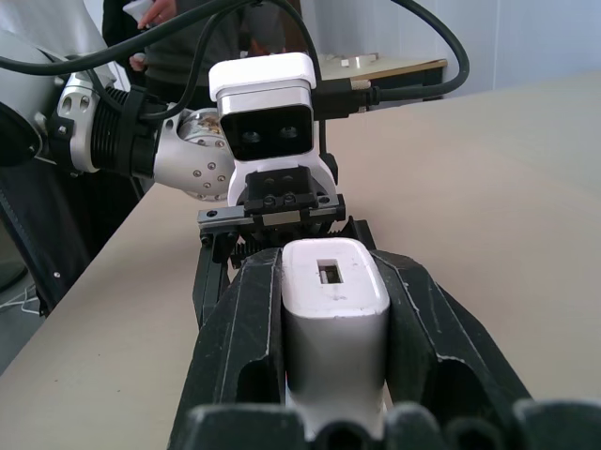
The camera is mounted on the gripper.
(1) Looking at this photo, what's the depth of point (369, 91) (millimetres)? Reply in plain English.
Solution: The camera is separated from point (369, 91) by 179 millimetres.
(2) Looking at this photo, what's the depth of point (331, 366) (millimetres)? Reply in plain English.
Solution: The camera is separated from point (331, 366) by 75 millimetres.
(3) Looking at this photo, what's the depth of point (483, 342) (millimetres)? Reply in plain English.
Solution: The camera is separated from point (483, 342) by 62 millimetres.
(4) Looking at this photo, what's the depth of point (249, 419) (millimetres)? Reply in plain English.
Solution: The camera is separated from point (249, 419) by 48 millimetres.
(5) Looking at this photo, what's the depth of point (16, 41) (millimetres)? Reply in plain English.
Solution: The camera is separated from point (16, 41) by 220 millimetres.
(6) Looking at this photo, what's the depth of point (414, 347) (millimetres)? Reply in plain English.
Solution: The camera is separated from point (414, 347) by 63 millimetres.
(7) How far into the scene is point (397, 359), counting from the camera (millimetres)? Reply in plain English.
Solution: Point (397, 359) sits 70 millimetres from the camera.
